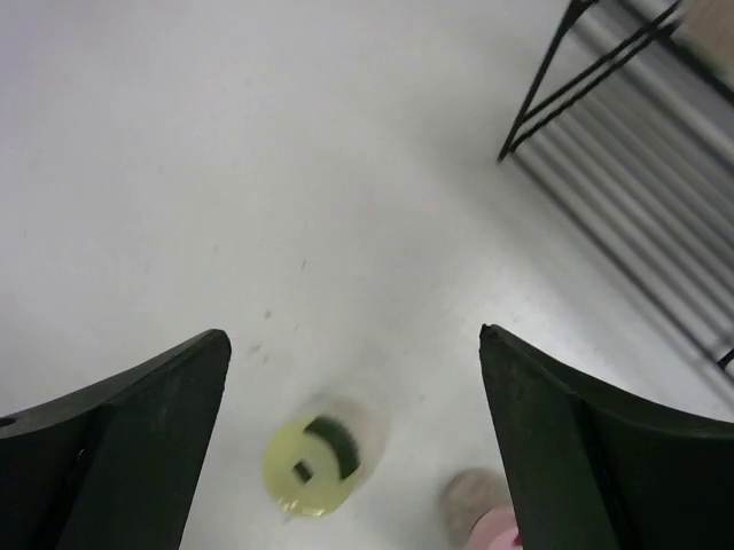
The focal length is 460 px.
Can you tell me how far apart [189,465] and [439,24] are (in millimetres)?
401

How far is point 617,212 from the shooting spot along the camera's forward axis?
1.129ft

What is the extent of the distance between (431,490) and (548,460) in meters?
0.235

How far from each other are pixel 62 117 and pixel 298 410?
326mm

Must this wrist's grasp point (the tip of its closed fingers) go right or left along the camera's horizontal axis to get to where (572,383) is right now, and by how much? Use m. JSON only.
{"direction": "right", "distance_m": 0.047}

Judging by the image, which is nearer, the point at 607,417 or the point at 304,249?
the point at 607,417

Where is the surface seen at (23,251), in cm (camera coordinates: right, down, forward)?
(-27.8, -2.2, 36.0)

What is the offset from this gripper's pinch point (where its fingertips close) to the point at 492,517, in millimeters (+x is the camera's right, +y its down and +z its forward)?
(68, 103, 80)

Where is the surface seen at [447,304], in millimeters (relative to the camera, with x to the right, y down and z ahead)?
(58, 19, 334)

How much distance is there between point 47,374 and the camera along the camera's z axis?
335 millimetres

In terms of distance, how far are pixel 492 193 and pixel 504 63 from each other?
0.120 meters

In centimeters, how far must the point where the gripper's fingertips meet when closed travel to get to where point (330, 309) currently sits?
18.9

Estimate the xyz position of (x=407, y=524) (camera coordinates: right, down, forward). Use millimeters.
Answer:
(26, 163, 299)

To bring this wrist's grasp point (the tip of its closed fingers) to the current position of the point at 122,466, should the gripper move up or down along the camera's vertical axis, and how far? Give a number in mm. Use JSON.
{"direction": "down", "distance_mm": 17}

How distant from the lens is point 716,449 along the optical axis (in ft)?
0.157

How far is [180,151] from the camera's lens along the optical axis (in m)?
0.375

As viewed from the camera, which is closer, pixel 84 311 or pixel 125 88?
pixel 84 311

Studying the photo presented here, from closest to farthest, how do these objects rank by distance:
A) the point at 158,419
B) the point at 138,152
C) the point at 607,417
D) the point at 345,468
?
the point at 607,417 → the point at 158,419 → the point at 345,468 → the point at 138,152

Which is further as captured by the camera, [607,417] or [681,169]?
[681,169]

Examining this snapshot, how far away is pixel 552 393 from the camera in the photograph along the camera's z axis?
0.091 meters

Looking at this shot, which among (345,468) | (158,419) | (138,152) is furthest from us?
(138,152)

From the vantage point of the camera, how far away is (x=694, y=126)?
0.358 m

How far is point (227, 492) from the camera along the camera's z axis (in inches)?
12.17

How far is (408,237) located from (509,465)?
0.242 metres

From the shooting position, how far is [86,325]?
0.343m

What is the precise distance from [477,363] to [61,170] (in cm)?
37.3

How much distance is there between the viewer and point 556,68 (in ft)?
1.239
